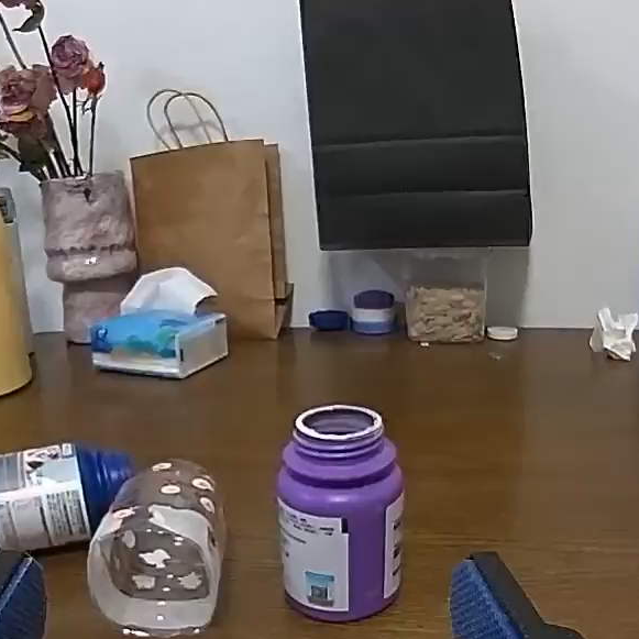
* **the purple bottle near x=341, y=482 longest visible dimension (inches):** 4
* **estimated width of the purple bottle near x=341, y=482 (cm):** 6
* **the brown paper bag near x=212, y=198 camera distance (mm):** 870
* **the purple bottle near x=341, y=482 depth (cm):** 30
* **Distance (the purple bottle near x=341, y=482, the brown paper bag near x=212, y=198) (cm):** 64
